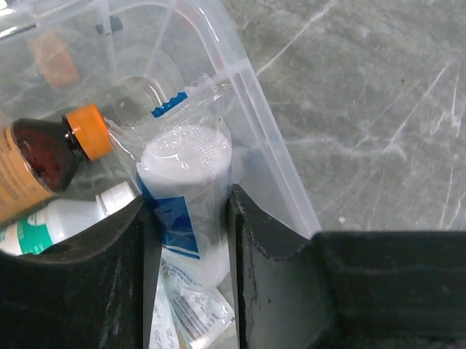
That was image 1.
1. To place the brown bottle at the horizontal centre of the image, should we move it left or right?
right
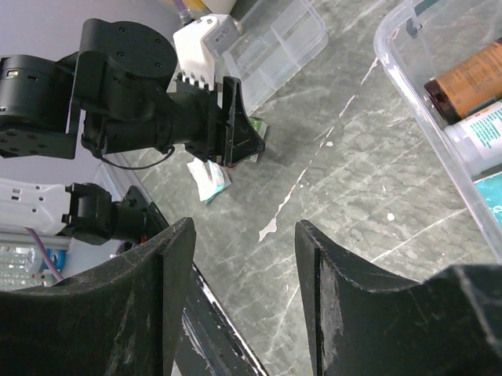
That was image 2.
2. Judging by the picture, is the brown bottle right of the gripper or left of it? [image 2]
right
